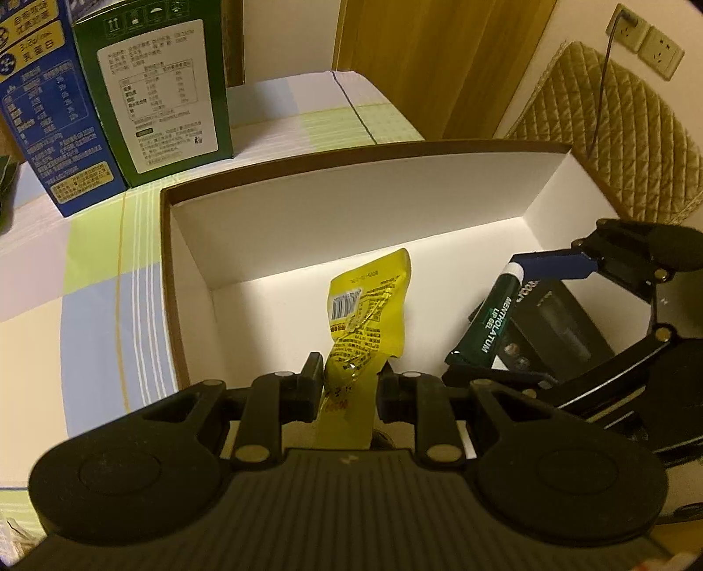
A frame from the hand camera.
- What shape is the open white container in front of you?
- A rectangular open box
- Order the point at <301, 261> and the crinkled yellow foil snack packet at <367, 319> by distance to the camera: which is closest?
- the crinkled yellow foil snack packet at <367, 319>
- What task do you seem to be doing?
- I seem to be picking up small items from an open box or placing them into it.
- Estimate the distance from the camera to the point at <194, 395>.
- 83 mm
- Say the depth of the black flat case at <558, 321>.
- 222 mm
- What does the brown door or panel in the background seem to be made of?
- Wood
